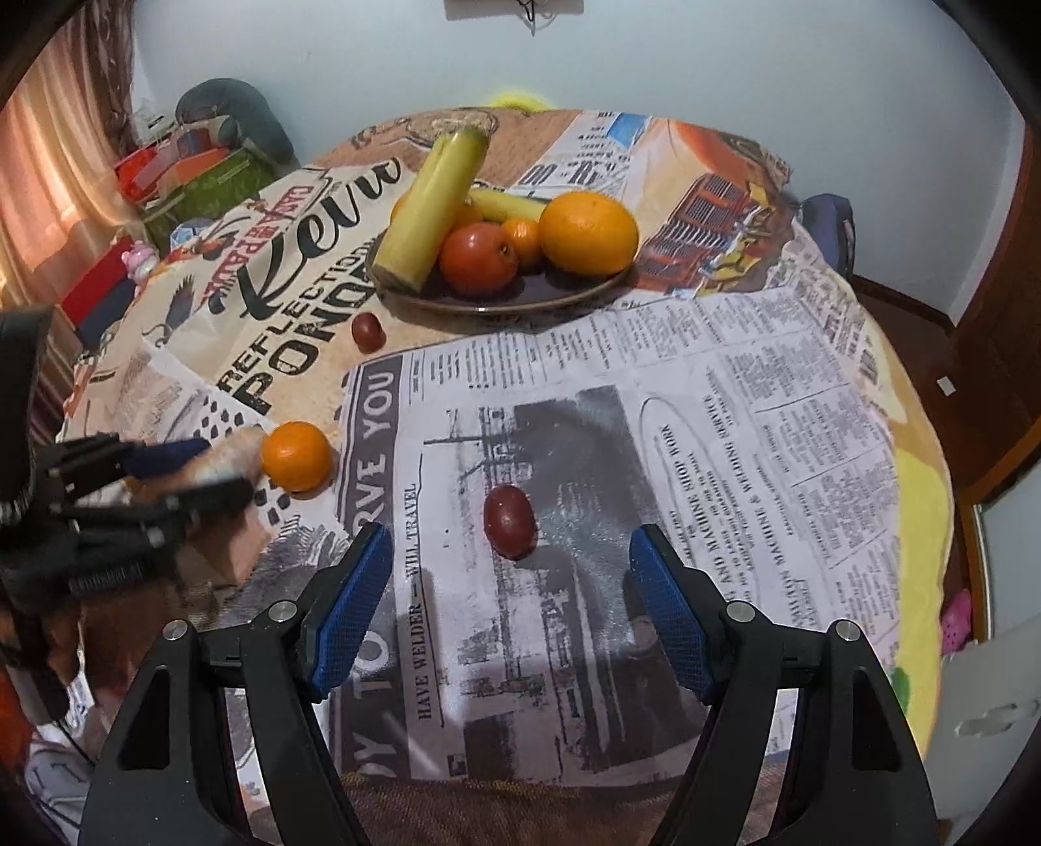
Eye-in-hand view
Prompt: What's the depth to the tomato at (479, 259)?
Response: 21.6 cm

Prompt: is the dark reddish blob at (511, 530) over 3 cm wide
Response: no

Prompt: So how far away from us is the dark reddish blob at (511, 530) in this picture?
Response: 14.7 cm

